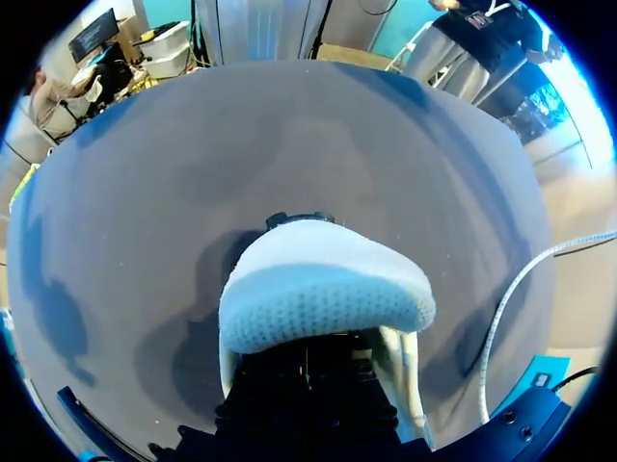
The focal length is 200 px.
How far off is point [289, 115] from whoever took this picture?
6.7 inches

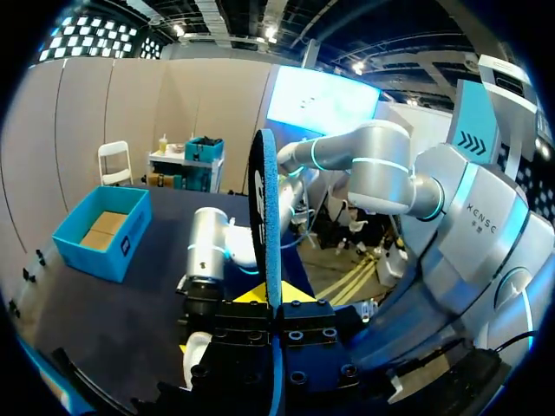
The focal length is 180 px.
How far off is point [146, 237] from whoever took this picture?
23.1 inches

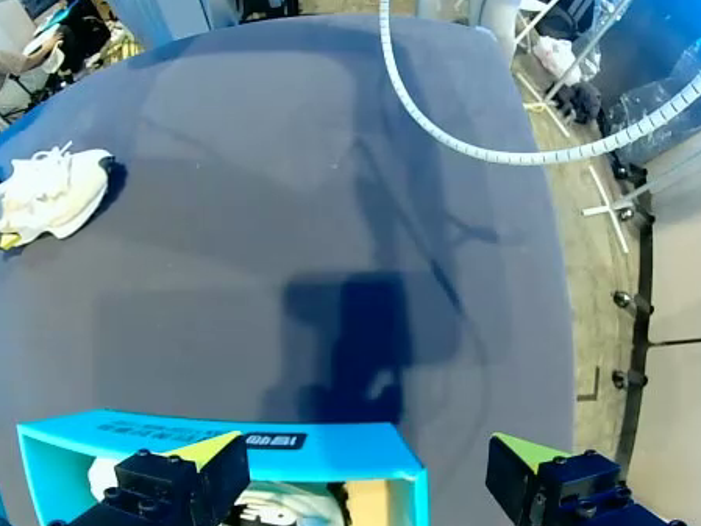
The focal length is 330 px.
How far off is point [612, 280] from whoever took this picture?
46.1 inches

